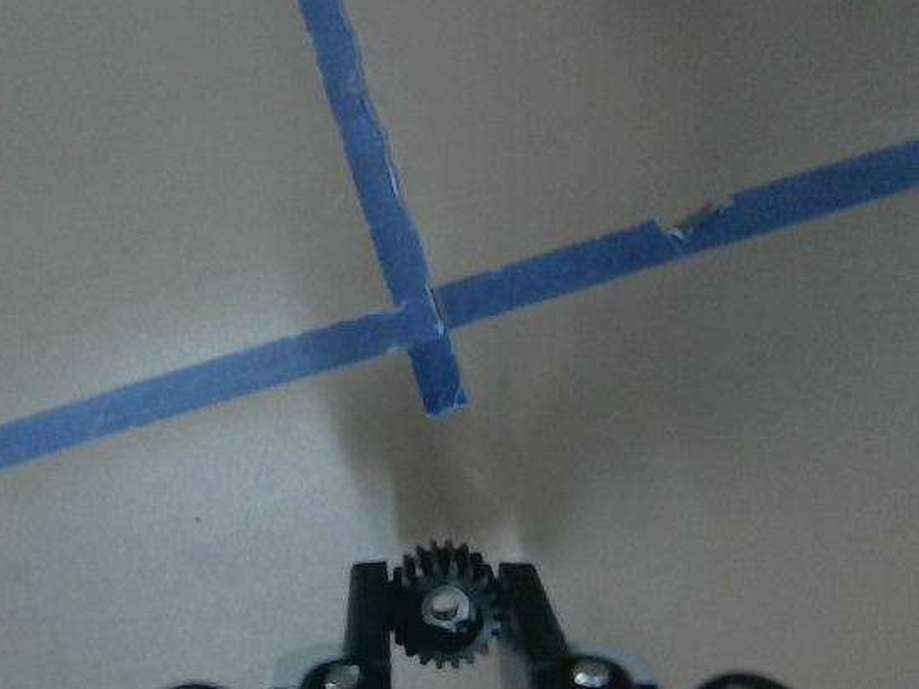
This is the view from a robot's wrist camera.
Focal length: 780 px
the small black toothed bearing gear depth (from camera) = 151 mm
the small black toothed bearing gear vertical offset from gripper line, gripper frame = 9 mm up
